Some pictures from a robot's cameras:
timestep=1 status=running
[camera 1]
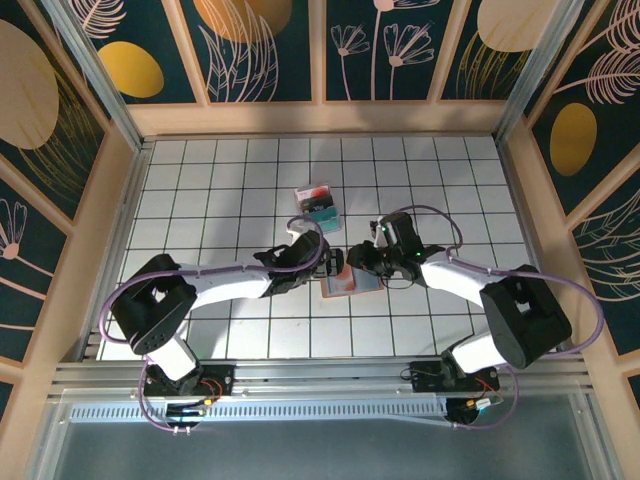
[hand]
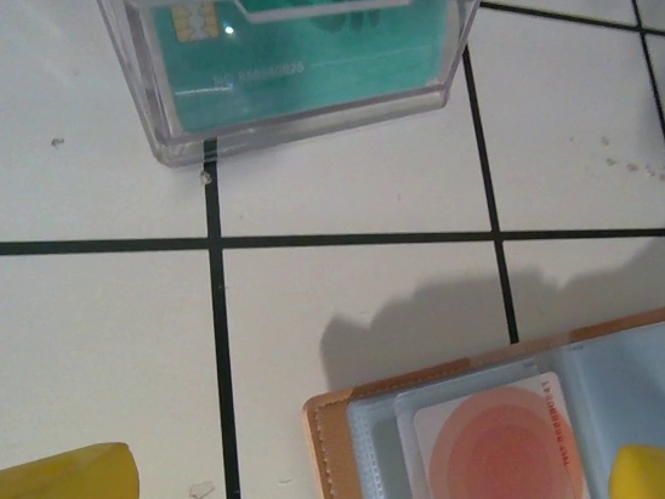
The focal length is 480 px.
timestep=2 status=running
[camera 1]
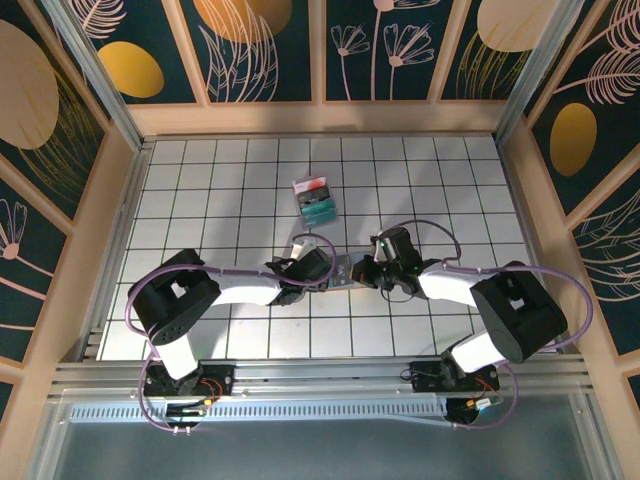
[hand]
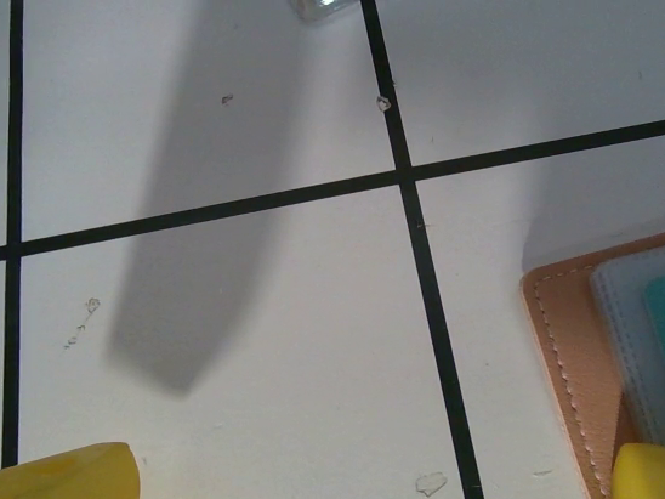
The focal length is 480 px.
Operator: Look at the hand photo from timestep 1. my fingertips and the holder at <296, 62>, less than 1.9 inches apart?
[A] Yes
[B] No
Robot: [B]
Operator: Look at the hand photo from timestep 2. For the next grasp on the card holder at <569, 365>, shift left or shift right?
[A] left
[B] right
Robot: [B]
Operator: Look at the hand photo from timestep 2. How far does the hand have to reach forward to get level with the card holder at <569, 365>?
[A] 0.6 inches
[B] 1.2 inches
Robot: [A]
